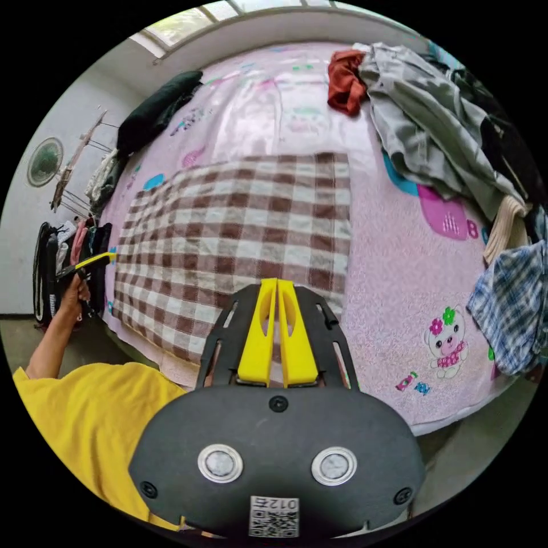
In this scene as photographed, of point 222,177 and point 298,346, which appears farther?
point 222,177

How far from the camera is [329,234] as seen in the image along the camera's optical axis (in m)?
0.218

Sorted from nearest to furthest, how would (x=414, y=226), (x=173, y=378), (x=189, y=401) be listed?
(x=189, y=401), (x=414, y=226), (x=173, y=378)

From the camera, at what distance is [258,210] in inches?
9.31

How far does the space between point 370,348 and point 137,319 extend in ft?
1.537

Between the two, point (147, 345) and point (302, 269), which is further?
point (147, 345)

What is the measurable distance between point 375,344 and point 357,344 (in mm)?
29

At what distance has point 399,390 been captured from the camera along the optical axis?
17.8 cm

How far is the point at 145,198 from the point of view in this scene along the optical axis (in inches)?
14.36

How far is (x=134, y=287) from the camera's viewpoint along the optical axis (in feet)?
0.977

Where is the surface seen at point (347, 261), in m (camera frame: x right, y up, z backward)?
(0.101, 0.024, -0.208)

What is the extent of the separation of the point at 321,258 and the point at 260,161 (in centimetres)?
22.1

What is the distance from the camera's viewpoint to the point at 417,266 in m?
0.192

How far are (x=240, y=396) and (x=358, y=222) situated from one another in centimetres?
25.9

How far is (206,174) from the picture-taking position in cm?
26.1

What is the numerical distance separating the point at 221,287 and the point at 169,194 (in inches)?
10.63

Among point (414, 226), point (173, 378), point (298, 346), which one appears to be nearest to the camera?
point (298, 346)

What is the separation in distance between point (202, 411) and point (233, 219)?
0.249m

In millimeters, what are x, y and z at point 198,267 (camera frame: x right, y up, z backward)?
(-126, 19, -245)

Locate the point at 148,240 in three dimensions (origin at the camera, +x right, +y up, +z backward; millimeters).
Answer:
(-298, 91, -301)

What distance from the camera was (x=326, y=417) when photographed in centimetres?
3.8

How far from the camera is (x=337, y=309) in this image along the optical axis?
20.3 cm

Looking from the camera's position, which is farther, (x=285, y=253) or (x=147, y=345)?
(x=147, y=345)
